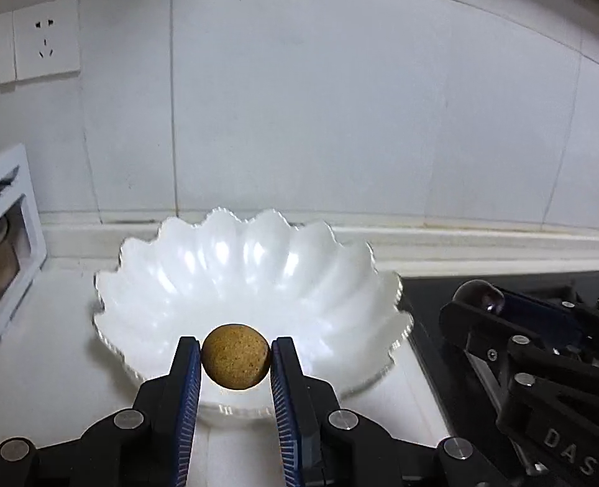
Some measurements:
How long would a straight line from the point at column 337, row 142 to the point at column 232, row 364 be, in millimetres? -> 382
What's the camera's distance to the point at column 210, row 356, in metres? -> 0.112
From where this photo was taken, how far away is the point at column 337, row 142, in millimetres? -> 451
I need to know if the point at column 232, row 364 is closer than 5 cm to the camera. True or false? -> false
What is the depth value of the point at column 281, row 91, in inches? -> 16.1
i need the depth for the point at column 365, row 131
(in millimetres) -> 449
